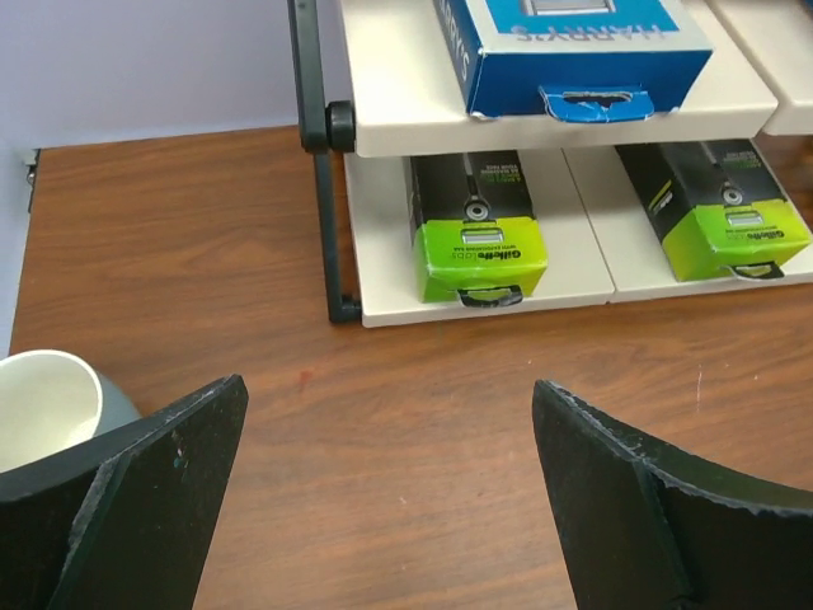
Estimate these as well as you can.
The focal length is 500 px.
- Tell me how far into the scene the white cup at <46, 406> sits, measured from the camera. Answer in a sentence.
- The distance between the lens and the white cup at <46, 406> is 31.9 cm.
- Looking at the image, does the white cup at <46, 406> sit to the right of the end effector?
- no
